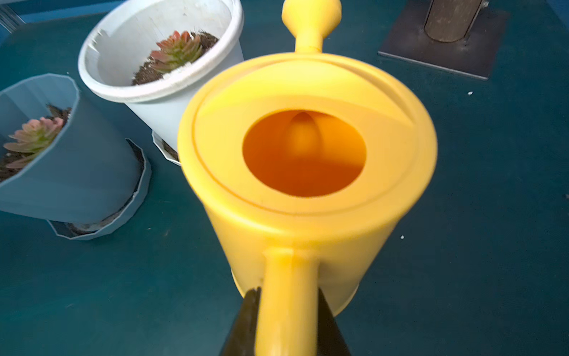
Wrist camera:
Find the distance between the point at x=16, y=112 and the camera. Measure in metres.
0.267 m.

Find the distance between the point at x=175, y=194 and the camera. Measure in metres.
0.318 m.

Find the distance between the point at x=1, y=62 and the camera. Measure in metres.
0.527 m.

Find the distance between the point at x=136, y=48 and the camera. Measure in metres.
0.289 m.

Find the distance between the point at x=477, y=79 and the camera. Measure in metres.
0.347 m.

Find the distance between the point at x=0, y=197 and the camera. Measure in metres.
0.195 m.

